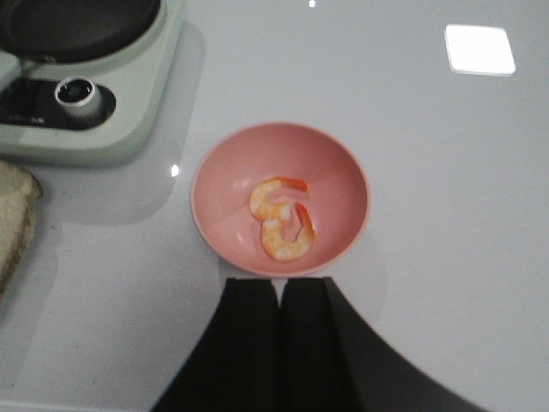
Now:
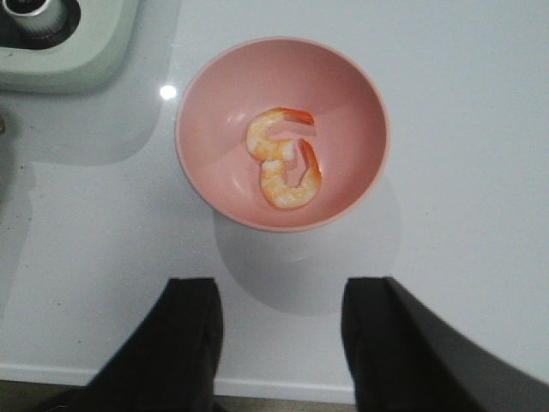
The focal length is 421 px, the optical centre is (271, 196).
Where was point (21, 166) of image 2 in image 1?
[51, 226]
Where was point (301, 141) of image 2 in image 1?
[296, 204]
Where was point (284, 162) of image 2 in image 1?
[282, 221]
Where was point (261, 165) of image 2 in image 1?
[262, 224]
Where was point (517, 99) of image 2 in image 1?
[480, 172]
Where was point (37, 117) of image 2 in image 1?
[69, 185]
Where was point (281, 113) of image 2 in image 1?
[279, 182]
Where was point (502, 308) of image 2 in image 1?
[479, 354]
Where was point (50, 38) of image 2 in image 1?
[89, 122]
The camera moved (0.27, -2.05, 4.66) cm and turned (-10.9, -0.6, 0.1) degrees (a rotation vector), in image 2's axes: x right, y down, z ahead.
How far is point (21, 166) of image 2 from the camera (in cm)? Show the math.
In image 1: (51, 226)
Lens distortion: small
With the camera's turn undone = (51, 226) rotated by (10.9, 0.6, -0.1) degrees = (56, 146)
Shift in x = 56 − 21 = 35 px
Pixels from centre = 56 − 271 = -215 px
Depth = (focal length × move right − pixels from centre × move ahead) ÷ shift = (421 × 0.27 − (-215) × 4.66) ÷ 35 = (113.67 − (-1001.9)) ÷ 35 = 1115.57 ÷ 35 = 31.9 cm
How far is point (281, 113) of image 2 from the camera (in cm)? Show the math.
In image 1: (279, 182)
Lens distortion: small
With the camera's turn undone = (279, 182) rotated by (10.9, 0.6, -0.1) degrees = (284, 100)
Shift in y = 100 − 113 = -13 px
Pixels from centre = 100 − 196 = -96 px
Depth = (focal length × move down − pixels from centre × move ahead) ÷ shift = (421 × (-2.05) − (-96) × 4.66) ÷ (-13) = (-863.05 − (-447.36)) ÷ (-13) = -415.69 ÷ (-13) = 32.0 cm
